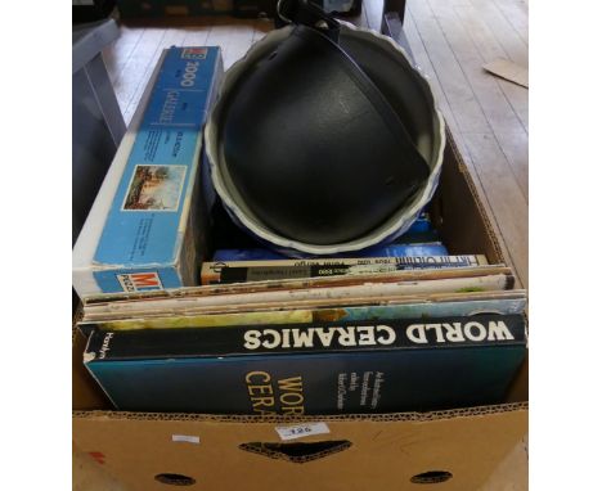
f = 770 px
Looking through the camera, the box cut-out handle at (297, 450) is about 60.3 centimeters away.
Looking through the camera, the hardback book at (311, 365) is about 52.3 centimeters away.
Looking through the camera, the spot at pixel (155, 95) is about 71.0 centimeters away.
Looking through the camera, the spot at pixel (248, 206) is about 61.8 centimeters away.
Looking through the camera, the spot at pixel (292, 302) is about 53.8 centimeters away.
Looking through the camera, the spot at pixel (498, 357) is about 53.1 centimeters away.
